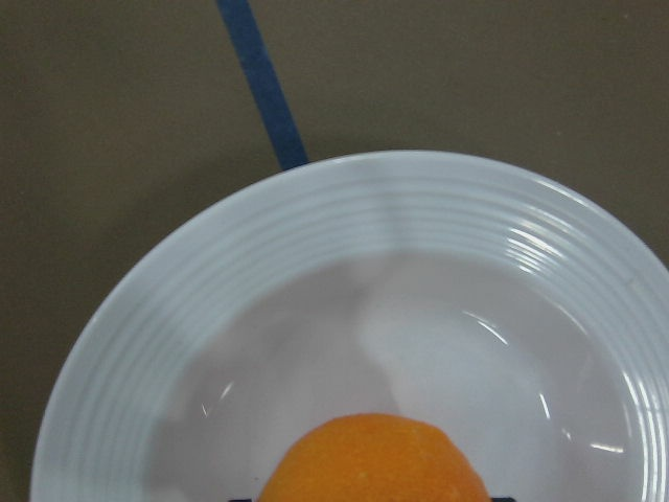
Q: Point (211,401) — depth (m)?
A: 0.161 metres
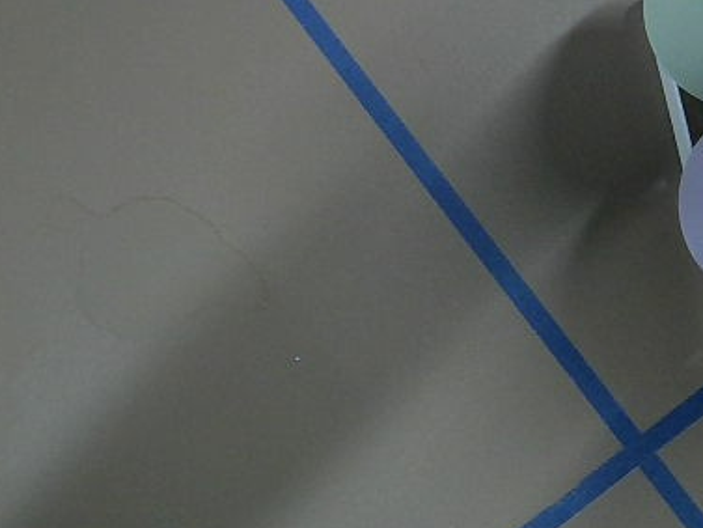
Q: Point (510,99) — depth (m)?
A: 0.389 metres
